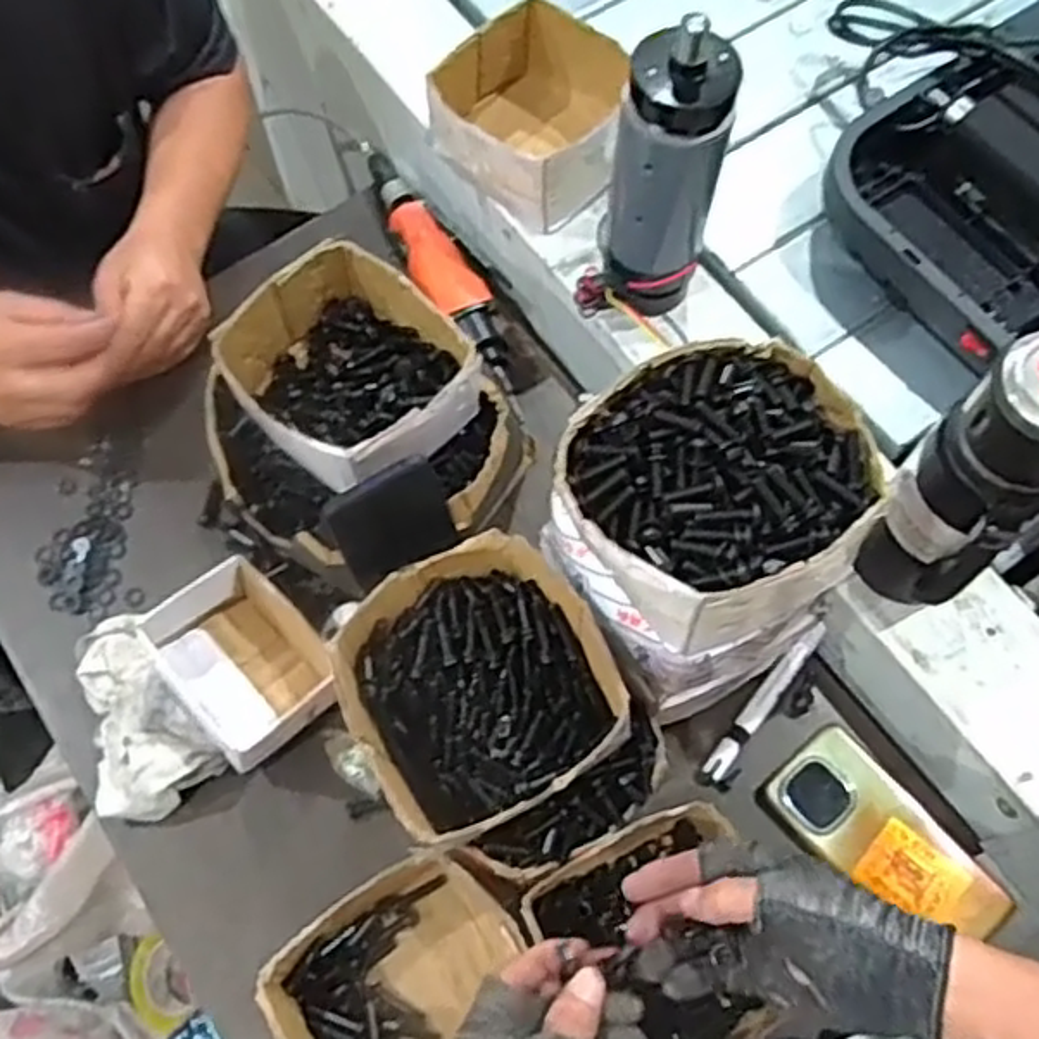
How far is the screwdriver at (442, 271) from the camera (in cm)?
84.8
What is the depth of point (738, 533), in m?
0.509
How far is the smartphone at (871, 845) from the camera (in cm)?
68.1
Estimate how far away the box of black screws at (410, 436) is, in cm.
71.6
